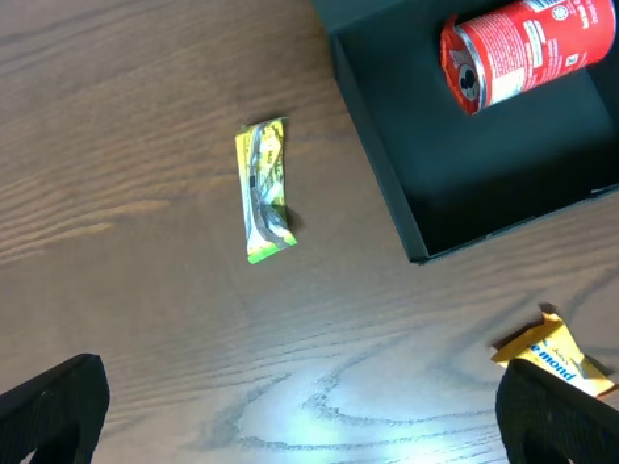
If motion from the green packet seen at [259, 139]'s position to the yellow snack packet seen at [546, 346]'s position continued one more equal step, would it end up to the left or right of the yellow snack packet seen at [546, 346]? Right
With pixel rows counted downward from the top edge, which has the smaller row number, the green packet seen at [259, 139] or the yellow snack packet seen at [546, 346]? The green packet
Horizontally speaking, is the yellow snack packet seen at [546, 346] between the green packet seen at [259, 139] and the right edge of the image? Yes
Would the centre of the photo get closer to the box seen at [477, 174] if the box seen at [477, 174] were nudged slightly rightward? No
